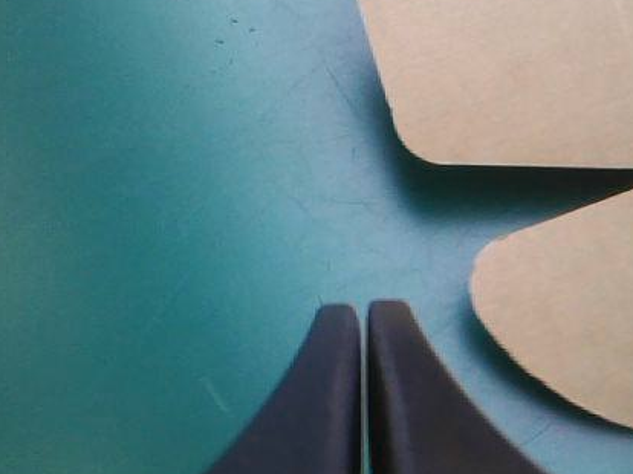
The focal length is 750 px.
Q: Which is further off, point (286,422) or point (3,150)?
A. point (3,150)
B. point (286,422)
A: A
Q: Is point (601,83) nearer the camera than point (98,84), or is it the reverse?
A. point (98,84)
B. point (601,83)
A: B
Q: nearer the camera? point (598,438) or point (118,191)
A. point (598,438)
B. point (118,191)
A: A
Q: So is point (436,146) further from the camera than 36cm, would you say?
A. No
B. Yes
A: A
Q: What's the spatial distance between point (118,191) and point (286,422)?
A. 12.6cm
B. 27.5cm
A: B
